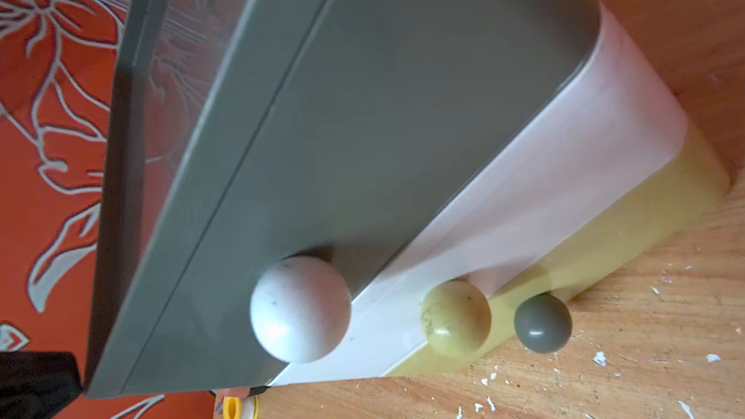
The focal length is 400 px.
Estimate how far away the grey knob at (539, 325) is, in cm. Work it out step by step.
Real size ~ 2.8 cm
Edges: (518, 336), (568, 311)
Size in the image = sqrt((568 - 518)**2 + (336 - 311)**2) = 56 px
Distance = focal length * real size / size in the image = 400 * 2.8 / 56 = 20.0 cm
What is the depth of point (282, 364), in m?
0.184
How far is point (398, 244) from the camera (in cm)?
13.0
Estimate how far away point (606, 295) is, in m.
0.225
